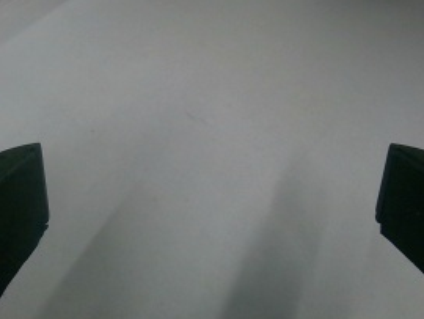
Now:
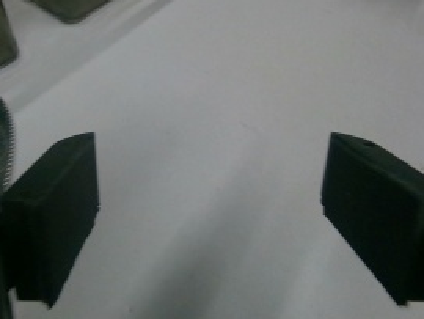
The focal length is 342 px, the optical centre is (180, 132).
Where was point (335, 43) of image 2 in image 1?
[297, 15]
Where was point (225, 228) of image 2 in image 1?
[167, 252]
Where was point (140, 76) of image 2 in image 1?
[62, 63]
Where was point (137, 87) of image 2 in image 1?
[57, 76]
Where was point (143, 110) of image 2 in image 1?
[63, 105]
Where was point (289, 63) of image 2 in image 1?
[245, 40]
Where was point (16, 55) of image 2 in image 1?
out of view
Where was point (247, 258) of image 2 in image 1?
[196, 290]
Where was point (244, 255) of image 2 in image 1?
[192, 286]
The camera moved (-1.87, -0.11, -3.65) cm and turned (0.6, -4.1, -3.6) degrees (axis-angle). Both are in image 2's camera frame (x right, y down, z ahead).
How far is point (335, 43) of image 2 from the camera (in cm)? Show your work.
Same point in image 1: (297, 15)
Lens distortion: small
Without the rotation = (297, 15) rotated by (-0.6, 4.1, 3.6) degrees = (332, 24)
Shift in y = 24 - 43 = -19 px
Pixels from centre = 24 - 132 = -108 px
Depth = (focal length × move down - pixels from centre × move ahead) / shift = (342 × (-0.11) - (-108) × (-3.65)) / (-19) = (-37.62 - 394.2) / (-19) = -431.82 / (-19) = 22.7 cm
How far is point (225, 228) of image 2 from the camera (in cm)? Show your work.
Same point in image 1: (167, 252)
Lens distortion: small
Without the rotation = (167, 252) rotated by (-0.6, 4.1, 3.6) degrees = (184, 256)
Shift in x = 184 - 225 = -41 px
Pixels from centre = 184 - 180 = 4 px
Depth = (focal length × move right - pixels from centre × move ahead) / shift = (342 × (-1.87) - 4 × (-3.65)) / (-41) = (-639.54 - (-14.6)) / (-41) = -624.94 / (-41) = 15.2 cm
